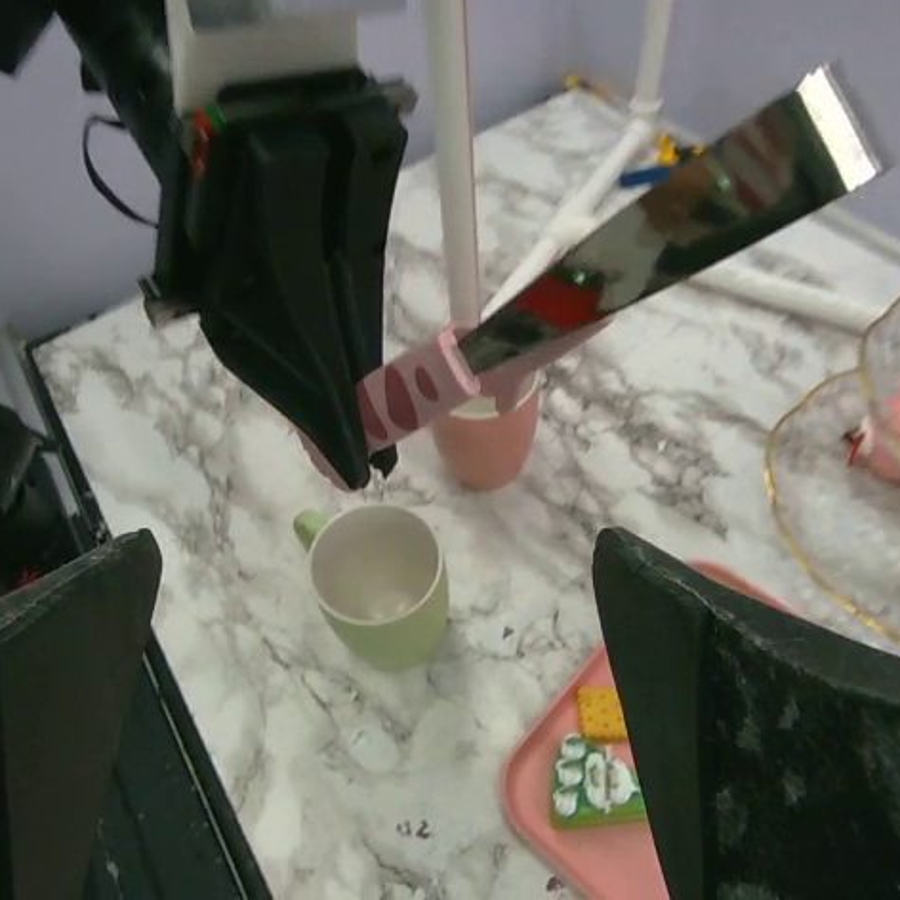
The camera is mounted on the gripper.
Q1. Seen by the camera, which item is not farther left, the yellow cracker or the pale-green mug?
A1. the yellow cracker

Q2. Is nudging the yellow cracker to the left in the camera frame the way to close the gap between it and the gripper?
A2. yes

